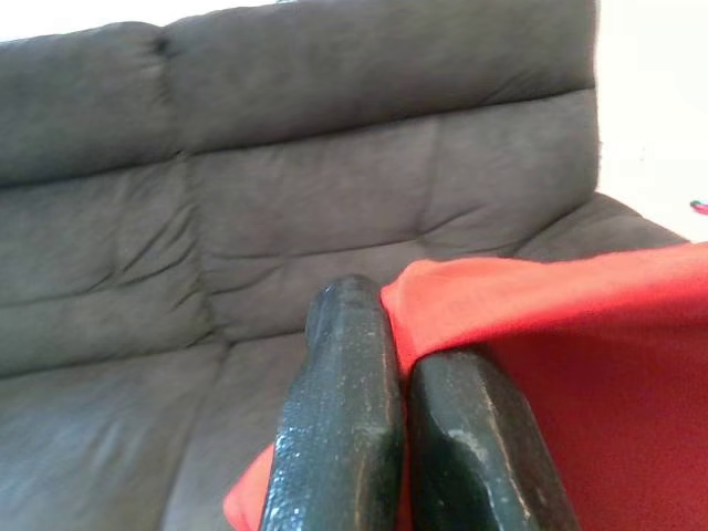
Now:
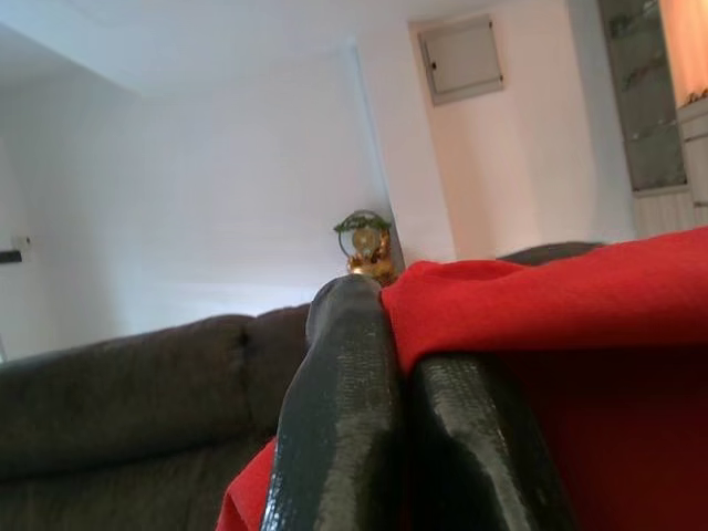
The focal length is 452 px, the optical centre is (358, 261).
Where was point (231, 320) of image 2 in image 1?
[143, 22]
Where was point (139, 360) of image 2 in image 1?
[30, 60]
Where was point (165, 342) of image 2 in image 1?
[60, 41]
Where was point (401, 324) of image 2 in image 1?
on the gripper
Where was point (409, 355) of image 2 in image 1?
on the gripper
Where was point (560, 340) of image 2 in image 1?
on the gripper
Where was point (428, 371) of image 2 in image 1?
on the gripper
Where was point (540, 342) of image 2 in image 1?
on the gripper
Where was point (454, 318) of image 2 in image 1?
on the gripper
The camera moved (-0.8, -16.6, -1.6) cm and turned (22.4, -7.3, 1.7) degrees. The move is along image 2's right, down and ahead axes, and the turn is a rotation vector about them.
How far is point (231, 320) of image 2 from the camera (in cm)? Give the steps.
Match in image 1: (143, 22)
Lens distortion: small
With the camera's turn undone = (143, 22) rotated by (-22.4, 7.3, -1.7) degrees = (225, 228)
Disparity in y = 228 - 320 = -92 px
Pixels from centre = 228 - 261 = -33 px
Depth = (focal length · move down - pixels from centre · move ahead) / disparity = (452 · (-16.6) - (-33) · (-1.6)) / (-92) = (-7503.2 - 52.8) / (-92) = -7556 / (-92) = 82.1 cm
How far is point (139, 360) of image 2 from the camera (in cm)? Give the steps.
Match in image 1: (30, 60)
Lens distortion: small
With the camera's turn undone = (30, 60) rotated by (-22.4, 7.3, -1.7) degrees = (130, 263)
Disparity in y = 263 - 360 = -97 px
Pixels from centre = 263 - 261 = 2 px
Depth = (focal length · move down - pixels from centre · move ahead) / disparity = (452 · (-16.6) - 2 · (-1.6)) / (-97) = (-7503.2 - (-3.2)) / (-97) = -7500 / (-97) = 77.3 cm
